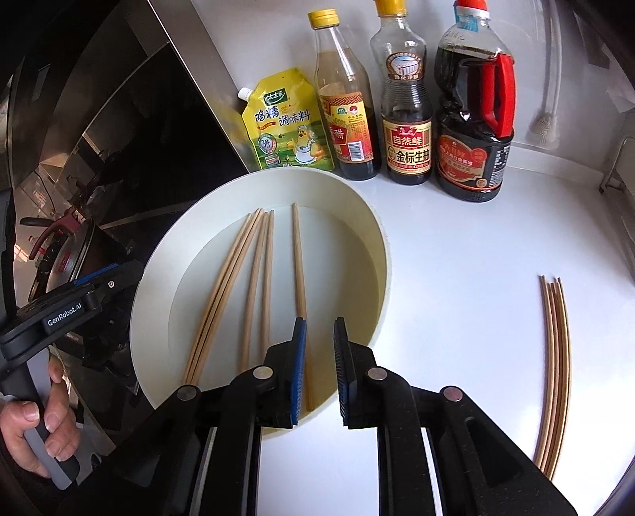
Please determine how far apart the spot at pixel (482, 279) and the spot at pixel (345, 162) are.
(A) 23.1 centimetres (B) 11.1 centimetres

A

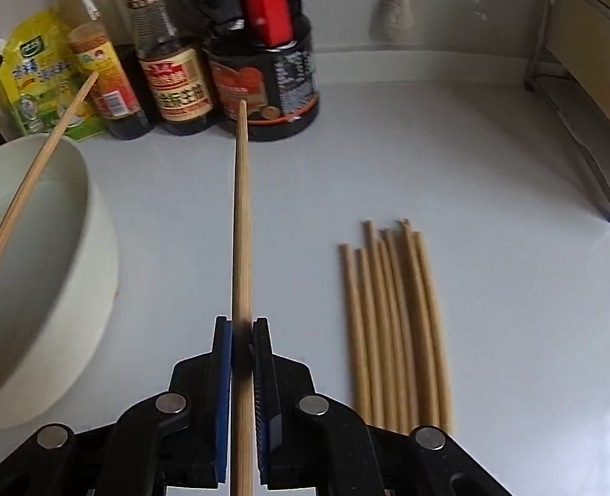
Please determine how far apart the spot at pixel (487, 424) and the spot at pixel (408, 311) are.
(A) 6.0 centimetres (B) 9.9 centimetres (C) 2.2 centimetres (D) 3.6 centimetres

B

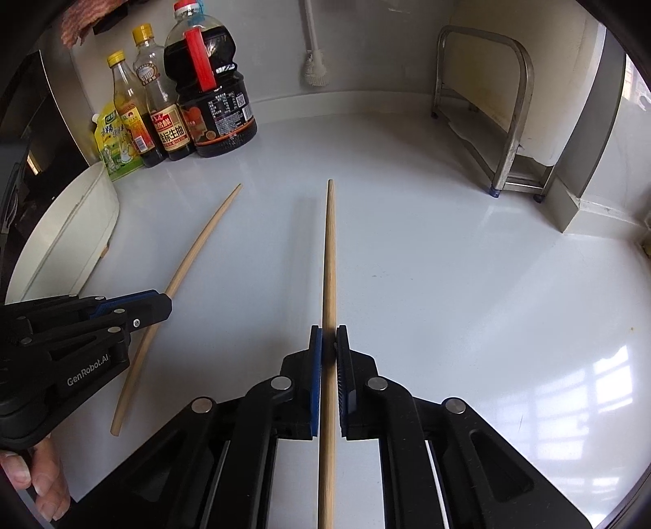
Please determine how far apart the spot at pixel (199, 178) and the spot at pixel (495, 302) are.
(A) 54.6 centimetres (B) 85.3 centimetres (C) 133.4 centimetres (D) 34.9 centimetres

D

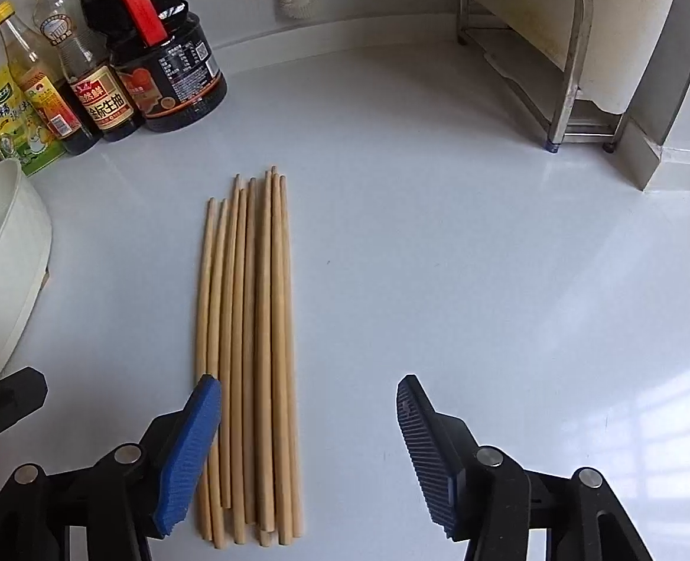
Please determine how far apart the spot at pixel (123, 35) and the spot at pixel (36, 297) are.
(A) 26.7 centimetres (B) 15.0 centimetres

A

